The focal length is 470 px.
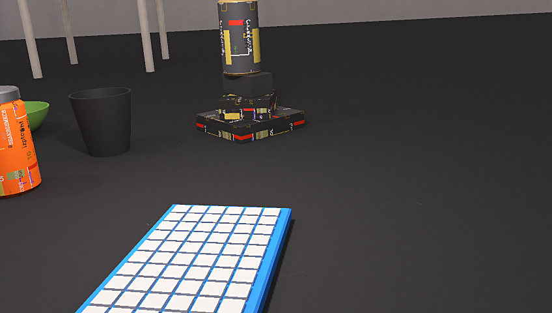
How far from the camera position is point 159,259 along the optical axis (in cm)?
38.6

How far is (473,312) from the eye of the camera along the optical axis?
331 mm

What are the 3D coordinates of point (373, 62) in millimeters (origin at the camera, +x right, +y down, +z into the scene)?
(329, -316, 1572)

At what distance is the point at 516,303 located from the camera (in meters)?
0.339

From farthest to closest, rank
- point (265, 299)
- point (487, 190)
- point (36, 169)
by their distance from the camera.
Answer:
point (36, 169), point (487, 190), point (265, 299)

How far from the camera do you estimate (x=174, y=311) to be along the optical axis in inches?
12.73

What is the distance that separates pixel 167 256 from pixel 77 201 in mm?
222

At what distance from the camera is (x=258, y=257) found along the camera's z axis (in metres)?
0.382

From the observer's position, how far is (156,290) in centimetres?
34.5

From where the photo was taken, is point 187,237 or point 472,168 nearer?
point 187,237

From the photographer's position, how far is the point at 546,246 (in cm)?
41.2

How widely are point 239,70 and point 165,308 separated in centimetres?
51.4

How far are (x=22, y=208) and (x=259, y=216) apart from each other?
0.291 m

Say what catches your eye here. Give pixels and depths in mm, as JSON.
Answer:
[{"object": "box", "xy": [247, 107], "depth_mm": 773}, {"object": "can", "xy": [239, 36], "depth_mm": 756}]

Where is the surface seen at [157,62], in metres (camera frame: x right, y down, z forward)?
(-0.478, -0.378, 1.872)

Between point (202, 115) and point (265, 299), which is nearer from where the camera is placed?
point (265, 299)

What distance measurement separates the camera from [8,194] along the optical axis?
1.863ft

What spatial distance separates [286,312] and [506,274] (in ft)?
0.595
